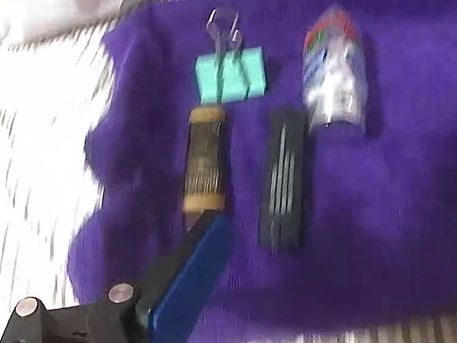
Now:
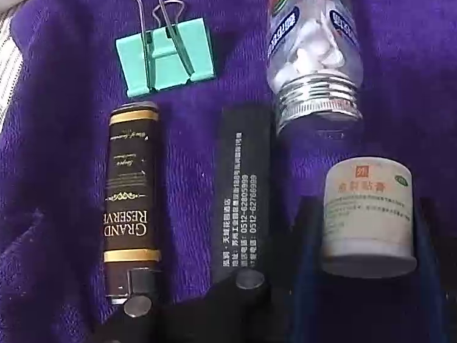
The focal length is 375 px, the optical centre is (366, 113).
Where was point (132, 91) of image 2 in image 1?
[205, 98]
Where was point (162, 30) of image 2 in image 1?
[230, 58]
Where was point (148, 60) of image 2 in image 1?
[219, 78]
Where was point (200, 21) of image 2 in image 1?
[258, 53]
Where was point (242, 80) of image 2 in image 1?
[284, 95]
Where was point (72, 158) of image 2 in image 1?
[159, 140]
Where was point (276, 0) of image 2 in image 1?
[310, 42]
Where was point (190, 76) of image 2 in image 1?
[248, 90]
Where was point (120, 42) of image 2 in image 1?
[198, 64]
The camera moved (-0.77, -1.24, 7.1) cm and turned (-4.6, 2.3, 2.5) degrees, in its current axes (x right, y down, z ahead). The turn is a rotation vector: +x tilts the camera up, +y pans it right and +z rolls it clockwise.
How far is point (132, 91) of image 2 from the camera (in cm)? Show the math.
Match in image 1: (205, 98)
Lens distortion: too large to triangulate
Depth ~ 13.8 cm
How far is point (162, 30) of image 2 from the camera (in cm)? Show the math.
Match in image 1: (230, 58)
Lens distortion: too large to triangulate
Depth ~ 13.5 cm
